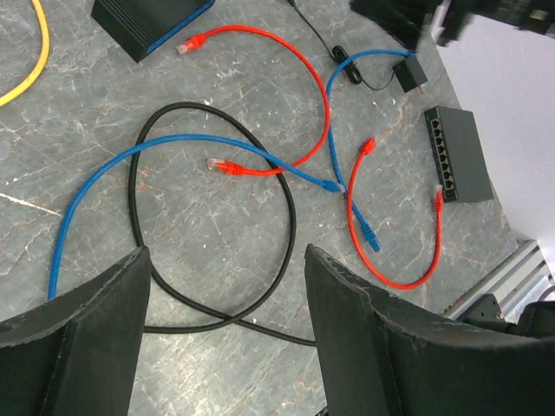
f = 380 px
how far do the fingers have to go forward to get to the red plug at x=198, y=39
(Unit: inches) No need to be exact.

13in

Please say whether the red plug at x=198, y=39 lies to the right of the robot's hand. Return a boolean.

False

